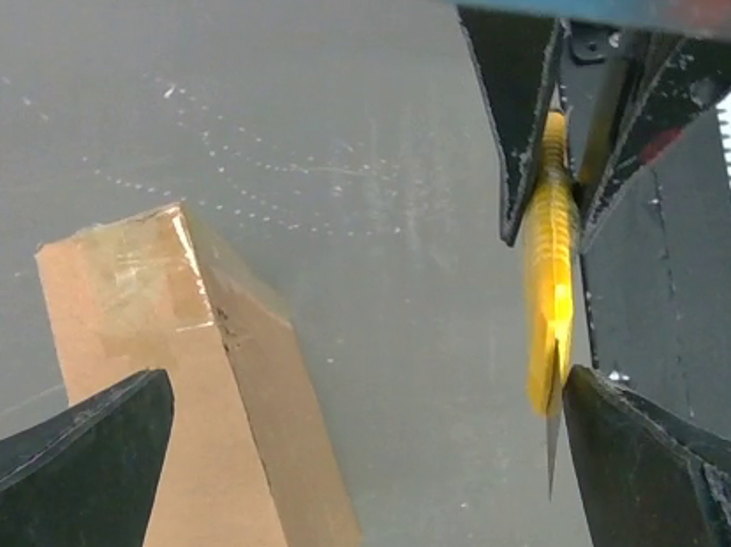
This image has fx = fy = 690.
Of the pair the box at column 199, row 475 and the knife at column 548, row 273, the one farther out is the box.
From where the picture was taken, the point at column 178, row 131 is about 22.1 inches away.
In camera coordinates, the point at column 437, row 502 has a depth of 19.4 inches.
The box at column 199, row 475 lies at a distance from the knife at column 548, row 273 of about 6.3 inches.
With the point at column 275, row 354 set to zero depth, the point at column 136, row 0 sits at 8.1 inches.
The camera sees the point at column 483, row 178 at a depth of 21.1 inches.
